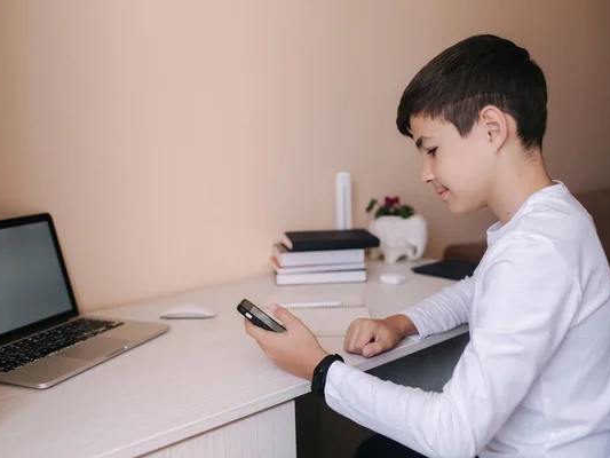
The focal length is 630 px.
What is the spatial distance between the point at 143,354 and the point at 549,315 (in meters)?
0.67

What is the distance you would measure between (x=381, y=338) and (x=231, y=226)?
24.0 inches

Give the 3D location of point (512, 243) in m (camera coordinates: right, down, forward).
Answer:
(0.27, 0.02, 0.81)

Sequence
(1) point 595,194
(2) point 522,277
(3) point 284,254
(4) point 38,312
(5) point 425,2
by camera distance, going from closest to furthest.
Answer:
(2) point 522,277 → (4) point 38,312 → (3) point 284,254 → (5) point 425,2 → (1) point 595,194

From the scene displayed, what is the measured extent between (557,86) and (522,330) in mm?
1948

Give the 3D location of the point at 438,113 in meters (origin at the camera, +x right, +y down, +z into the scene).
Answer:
(0.20, -0.17, 0.95)

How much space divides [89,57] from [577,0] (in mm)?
2010

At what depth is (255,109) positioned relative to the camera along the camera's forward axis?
60.7 inches

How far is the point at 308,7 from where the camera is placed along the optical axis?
160 cm

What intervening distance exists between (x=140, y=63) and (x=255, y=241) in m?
0.52

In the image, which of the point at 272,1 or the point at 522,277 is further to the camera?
the point at 272,1

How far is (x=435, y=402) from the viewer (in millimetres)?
798

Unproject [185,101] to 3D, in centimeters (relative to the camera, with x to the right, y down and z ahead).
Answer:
(-27, -29, 143)

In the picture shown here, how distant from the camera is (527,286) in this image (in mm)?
768

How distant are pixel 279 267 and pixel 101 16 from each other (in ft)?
2.22

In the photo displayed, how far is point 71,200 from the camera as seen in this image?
128cm

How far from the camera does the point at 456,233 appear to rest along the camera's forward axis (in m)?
2.10

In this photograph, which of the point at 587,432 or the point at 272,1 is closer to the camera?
the point at 587,432

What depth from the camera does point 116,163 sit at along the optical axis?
1.34 metres

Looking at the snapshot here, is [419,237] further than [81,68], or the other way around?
[419,237]

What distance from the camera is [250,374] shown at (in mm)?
976

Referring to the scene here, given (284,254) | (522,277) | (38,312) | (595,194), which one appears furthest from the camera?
(595,194)

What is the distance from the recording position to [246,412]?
0.88 meters
